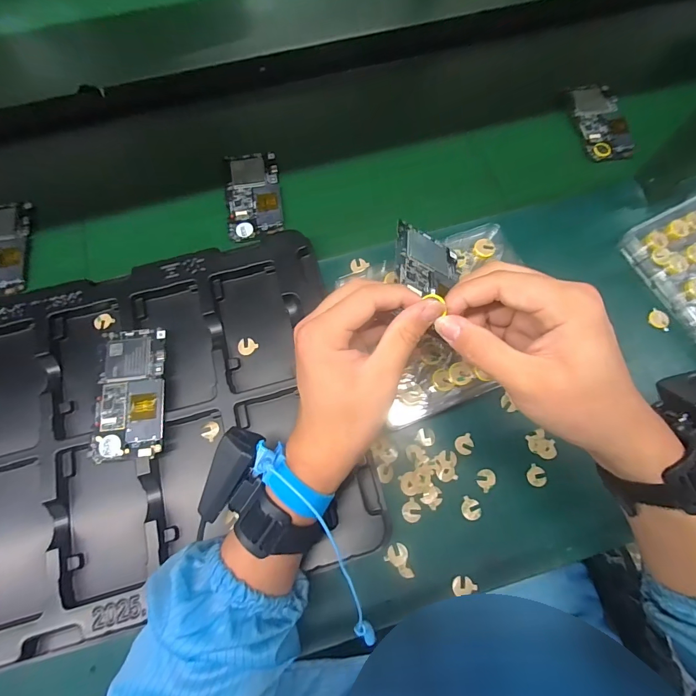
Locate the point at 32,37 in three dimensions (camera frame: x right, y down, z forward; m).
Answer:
(-0.543, -0.535, 0.663)

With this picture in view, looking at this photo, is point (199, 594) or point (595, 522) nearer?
point (199, 594)

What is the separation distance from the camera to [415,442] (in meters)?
0.372

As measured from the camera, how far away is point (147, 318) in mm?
397

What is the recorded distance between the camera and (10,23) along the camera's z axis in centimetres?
63.5

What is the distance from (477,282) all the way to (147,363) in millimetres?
311

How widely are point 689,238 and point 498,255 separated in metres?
0.221

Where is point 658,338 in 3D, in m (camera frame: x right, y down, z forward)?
(0.331, -0.010, 0.409)

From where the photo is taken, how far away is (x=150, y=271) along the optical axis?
15.88 inches

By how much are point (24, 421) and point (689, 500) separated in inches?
20.86

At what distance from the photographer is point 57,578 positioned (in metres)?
0.328

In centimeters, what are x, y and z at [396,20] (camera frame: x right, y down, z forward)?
(11.2, -75.5, 88.6)

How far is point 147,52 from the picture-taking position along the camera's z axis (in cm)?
78.2

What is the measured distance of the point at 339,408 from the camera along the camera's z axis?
25.2cm

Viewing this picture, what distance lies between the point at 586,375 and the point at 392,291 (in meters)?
0.126

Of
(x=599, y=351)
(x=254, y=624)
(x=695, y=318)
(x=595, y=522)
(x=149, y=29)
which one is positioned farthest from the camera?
(x=149, y=29)

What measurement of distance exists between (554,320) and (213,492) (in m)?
0.264

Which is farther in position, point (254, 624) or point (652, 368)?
point (652, 368)

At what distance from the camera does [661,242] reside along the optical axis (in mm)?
408

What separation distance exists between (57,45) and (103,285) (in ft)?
2.032

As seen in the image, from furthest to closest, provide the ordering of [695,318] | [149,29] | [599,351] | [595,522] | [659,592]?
[149,29], [695,318], [595,522], [659,592], [599,351]

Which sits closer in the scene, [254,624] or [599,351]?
[599,351]

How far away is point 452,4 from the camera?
85.6 centimetres
